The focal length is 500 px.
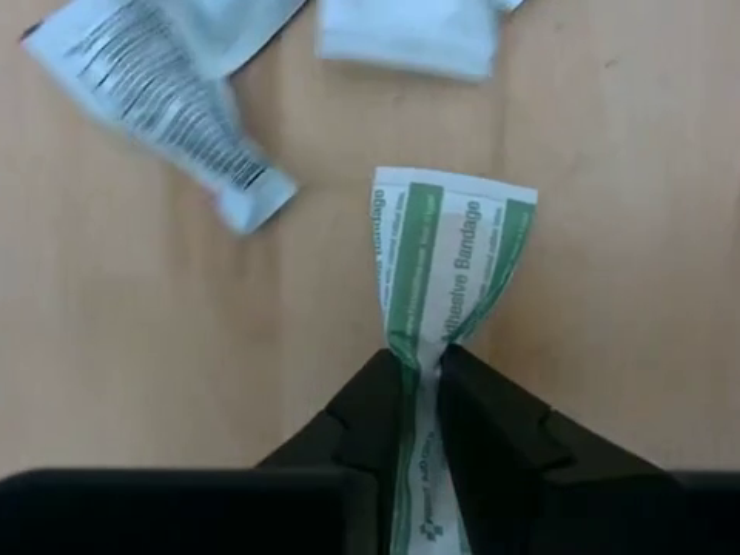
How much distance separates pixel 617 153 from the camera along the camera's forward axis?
99 mm

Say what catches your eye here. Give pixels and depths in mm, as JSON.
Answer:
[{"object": "green-printed bandage strip", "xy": [450, 270], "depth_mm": 102}]

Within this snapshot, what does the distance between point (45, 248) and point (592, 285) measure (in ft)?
0.413

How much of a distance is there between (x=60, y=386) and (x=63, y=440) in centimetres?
1.5

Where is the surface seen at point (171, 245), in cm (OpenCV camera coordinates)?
(-4.6, -0.7, 11.4)

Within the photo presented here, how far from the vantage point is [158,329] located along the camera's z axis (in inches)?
4.65

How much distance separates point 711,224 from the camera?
0.325 feet

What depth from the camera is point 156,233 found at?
0.375 ft

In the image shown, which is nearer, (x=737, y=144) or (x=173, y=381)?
(x=737, y=144)

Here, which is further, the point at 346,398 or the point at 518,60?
the point at 518,60

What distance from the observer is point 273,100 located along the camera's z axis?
106 mm

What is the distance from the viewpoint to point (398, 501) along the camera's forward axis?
0.358ft

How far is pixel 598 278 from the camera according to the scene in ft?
0.340

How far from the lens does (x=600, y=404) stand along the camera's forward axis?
0.108 m

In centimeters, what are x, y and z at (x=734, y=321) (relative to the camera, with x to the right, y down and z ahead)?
(7.5, 0.9, 10.1)

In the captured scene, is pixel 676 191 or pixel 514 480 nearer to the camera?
pixel 514 480

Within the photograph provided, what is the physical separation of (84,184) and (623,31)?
0.392 ft

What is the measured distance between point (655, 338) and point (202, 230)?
0.101m
